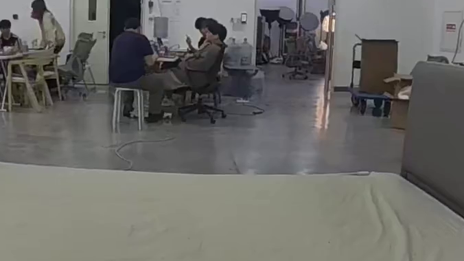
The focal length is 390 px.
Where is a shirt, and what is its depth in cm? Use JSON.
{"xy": [128, 53], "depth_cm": 411.7}
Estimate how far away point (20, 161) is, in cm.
308.2
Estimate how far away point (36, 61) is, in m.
4.996
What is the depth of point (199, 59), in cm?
453.1
